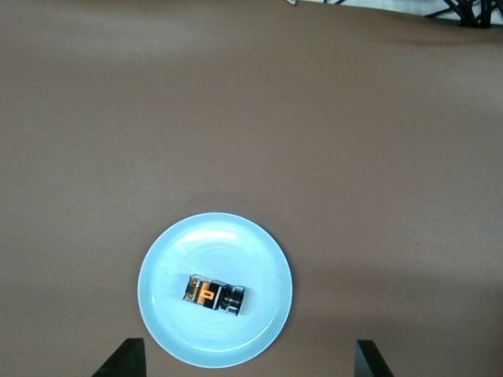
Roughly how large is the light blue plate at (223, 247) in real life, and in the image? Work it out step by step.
True size ≈ 18.5 cm
Edges: (215, 213), (215, 367)
Size in pixels = 367 − 213 = 154 px
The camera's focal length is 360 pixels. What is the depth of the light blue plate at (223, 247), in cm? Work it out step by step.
Distance from the camera = focal length × true size / size in pixels = 360 × 18.5 / 154 = 43.2 cm
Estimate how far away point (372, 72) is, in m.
0.462
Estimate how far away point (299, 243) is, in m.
0.450
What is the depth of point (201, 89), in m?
0.460
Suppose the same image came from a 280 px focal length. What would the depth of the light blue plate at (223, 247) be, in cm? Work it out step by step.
Distance from the camera = focal length × true size / size in pixels = 280 × 18.5 / 154 = 33.6 cm
